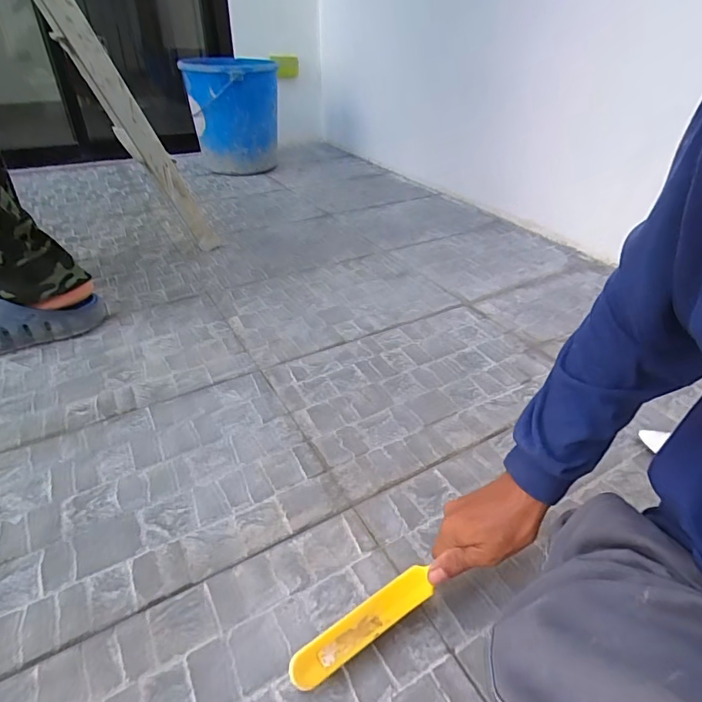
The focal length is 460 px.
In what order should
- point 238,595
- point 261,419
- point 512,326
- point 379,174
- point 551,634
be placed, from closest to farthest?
point 551,634 → point 238,595 → point 261,419 → point 512,326 → point 379,174

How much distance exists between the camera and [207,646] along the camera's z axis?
1.389 ft

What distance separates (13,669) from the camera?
1.317ft

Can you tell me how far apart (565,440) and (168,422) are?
1.679 ft

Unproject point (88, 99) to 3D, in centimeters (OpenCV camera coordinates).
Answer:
(-96.8, -92.6, 168.8)

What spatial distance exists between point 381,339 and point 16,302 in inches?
23.97

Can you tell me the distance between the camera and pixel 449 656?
418 millimetres

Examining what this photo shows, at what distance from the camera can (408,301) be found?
940mm

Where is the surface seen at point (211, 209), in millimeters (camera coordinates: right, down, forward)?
(-427, -434, 1405)

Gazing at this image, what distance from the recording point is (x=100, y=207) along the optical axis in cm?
136.6

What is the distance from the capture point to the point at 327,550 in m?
0.501

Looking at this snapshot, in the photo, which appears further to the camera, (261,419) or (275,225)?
(275,225)

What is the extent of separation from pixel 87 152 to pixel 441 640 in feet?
6.505

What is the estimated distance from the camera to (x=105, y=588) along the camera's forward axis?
0.460 m

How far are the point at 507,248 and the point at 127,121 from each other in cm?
91.3

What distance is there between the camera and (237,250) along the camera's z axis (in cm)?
113.2

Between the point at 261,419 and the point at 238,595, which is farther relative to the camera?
the point at 261,419

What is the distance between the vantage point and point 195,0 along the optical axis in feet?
7.171

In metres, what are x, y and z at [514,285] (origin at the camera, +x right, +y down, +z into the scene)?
(0.361, -0.144, 1.010)

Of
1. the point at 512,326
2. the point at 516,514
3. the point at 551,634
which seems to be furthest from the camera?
the point at 512,326

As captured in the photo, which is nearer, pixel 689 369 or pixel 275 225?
pixel 689 369

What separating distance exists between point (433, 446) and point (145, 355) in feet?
1.640

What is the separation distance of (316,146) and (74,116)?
0.933 metres
